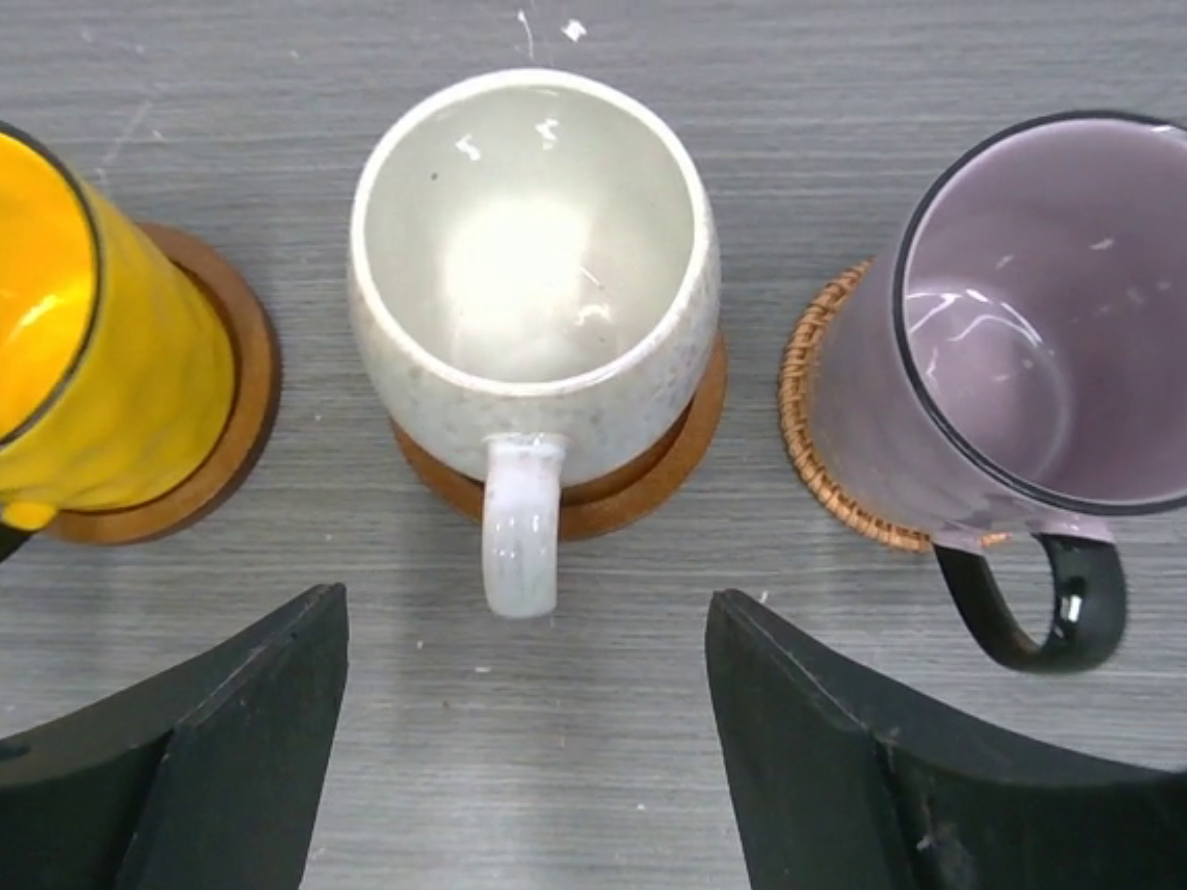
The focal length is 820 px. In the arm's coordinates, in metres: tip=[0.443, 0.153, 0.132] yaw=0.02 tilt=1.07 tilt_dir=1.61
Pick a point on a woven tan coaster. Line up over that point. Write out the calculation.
Woven tan coaster: at (799, 358)
Going straight down, the gripper lands at: (534, 619)
Error right in the picture ≈ 0.082 m
Error up in the picture ≈ 0.087 m
Picture right, in the arm's axes = (cos(yaw), sin(yaw)) = (cos(0.02), sin(0.02)) = (1.000, 0.020)
Picture up, in the arm's axes = (-sin(yaw), cos(yaw)) = (-0.020, 1.000)
Move = error right × picture right + error up × picture up = 0.082 × (1.000, 0.020) + 0.087 × (-0.020, 1.000) = (0.080, 0.089) m
Goal = tip + move = (0.443, 0.153) + (0.080, 0.089) = (0.523, 0.242) m
Distance to move = √(0.080² + 0.089²) = 0.120 m
Lined up to begin with (within 0.02 m)? 0.120 ≥ 0.02, so no
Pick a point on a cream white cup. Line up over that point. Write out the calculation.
Cream white cup: at (535, 271)
Going straight down, the gripper lands at: (534, 619)
Error right in the picture ≈ 0.000 m
Error up in the picture ≈ 0.091 m
Picture right, in the arm's axes = (cos(yaw), sin(yaw)) = (cos(0.02), sin(0.02)) = (1.000, 0.020)
Picture up, in the arm's axes = (-sin(yaw), cos(yaw)) = (-0.020, 1.000)
Move = error right × picture right + error up × picture up = 0.000 × (1.000, 0.020) + 0.091 × (-0.020, 1.000) = (-0.002, 0.091) m
Goal = tip + move = (0.443, 0.153) + (-0.002, 0.091) = (0.441, 0.244) m
Distance to move = √((-0.002)² + 0.091²) = 0.091 m
Lined up to begin with (within 0.02 m)? 0.091 ≥ 0.02, so no
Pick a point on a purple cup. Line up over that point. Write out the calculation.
Purple cup: at (1011, 375)
Going straight down, the gripper lands at: (534, 619)
Error right in the picture ≈ 0.149 m
Error up in the picture ≈ 0.079 m
Picture right, in the arm's axes = (cos(yaw), sin(yaw)) = (cos(0.02), sin(0.02)) = (1.000, 0.020)
Picture up, in the arm's axes = (-sin(yaw), cos(yaw)) = (-0.020, 1.000)
Move = error right × picture right + error up × picture up = 0.149 × (1.000, 0.020) + 0.079 × (-0.020, 1.000) = (0.147, 0.082) m
Goal = tip + move = (0.443, 0.153) + (0.147, 0.082) = (0.590, 0.235) m
Distance to move = √(0.147² + 0.082²) = 0.168 m
Lined up to begin with (within 0.02 m)? 0.168 ≥ 0.02, so no
